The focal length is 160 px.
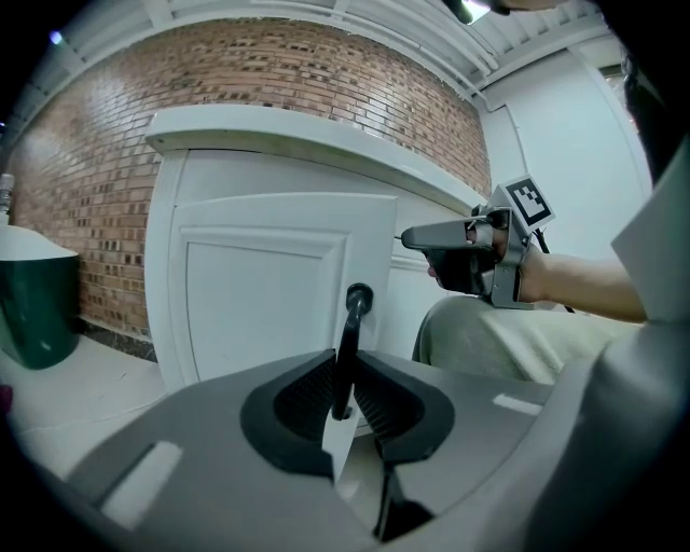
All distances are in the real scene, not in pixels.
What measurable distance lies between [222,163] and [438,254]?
33.6 centimetres

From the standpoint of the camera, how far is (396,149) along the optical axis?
214 millimetres

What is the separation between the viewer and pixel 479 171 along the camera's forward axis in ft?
3.527

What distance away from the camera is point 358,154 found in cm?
19.8

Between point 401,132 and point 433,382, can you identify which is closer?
point 433,382

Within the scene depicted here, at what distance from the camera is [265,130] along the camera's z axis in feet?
0.499

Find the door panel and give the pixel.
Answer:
(259, 290)

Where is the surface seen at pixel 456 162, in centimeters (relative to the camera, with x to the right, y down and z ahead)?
(84.9, -86.0, 95.9)

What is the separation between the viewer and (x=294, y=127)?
16.3cm

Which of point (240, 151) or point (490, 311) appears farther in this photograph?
point (240, 151)

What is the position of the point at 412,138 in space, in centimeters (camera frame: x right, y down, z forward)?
(41.6, -85.1, 80.2)

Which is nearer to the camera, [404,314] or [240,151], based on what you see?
[240,151]

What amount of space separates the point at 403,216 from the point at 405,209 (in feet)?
0.046

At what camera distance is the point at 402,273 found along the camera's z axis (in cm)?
29.7

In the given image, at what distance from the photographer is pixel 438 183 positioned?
250 millimetres

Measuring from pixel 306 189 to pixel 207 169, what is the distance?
15.5 centimetres

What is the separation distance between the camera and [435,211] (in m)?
0.307

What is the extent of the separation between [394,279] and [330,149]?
9.27 inches
